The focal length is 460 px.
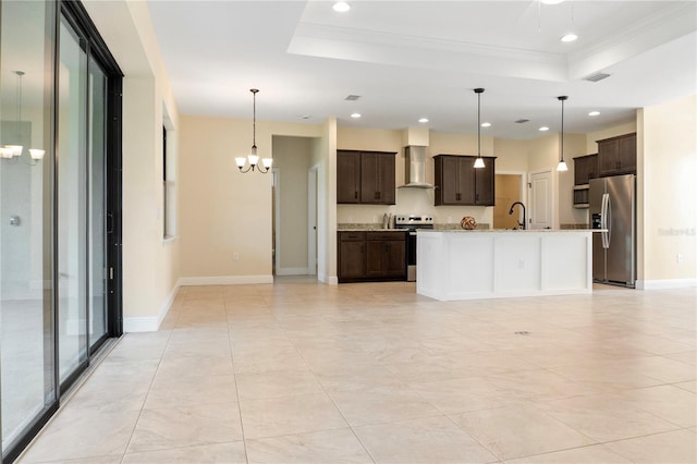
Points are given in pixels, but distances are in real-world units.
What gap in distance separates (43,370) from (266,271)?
5607 mm

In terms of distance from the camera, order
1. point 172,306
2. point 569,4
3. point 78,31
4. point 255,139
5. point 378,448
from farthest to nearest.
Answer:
point 255,139 > point 172,306 > point 569,4 > point 78,31 > point 378,448

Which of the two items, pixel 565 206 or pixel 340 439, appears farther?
pixel 565 206

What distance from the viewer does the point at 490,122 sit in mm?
8164

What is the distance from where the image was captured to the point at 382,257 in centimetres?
824

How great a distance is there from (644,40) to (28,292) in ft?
18.9

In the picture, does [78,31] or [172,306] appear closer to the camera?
[78,31]

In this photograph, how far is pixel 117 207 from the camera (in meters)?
4.16

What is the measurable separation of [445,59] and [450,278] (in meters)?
2.73

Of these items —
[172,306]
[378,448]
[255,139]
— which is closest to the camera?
[378,448]

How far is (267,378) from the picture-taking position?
2961 millimetres

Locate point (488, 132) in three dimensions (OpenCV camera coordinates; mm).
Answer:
(2724, -1939, 9039)

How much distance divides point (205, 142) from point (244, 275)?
7.52 ft

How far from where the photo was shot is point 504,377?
9.89 feet

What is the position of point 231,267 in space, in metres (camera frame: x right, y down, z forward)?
(-1.96, 0.59, 7.79)

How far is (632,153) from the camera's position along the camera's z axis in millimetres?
7426

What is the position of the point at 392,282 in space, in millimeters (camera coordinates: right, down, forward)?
(779, 894, 8203)

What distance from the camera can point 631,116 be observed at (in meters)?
7.60

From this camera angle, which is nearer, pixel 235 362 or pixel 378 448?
pixel 378 448

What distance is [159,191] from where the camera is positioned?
15.5ft

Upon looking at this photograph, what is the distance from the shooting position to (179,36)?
14.7 ft

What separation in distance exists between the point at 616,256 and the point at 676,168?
65.2 inches

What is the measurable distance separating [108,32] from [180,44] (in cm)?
138
